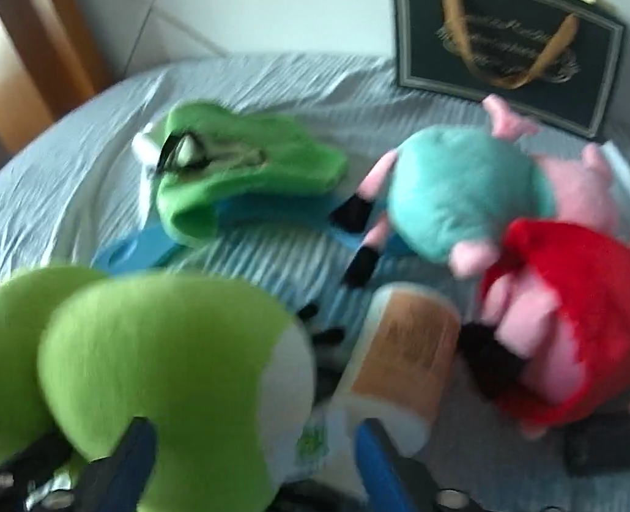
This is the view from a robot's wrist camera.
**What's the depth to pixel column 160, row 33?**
58.4 centimeters

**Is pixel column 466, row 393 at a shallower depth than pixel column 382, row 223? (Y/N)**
Y

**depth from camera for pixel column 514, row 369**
15.5 centimeters

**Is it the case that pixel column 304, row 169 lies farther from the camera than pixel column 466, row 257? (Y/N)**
Y

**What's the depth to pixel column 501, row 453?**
16.7 centimeters

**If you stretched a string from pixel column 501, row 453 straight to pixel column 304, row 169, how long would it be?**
23.6 centimeters

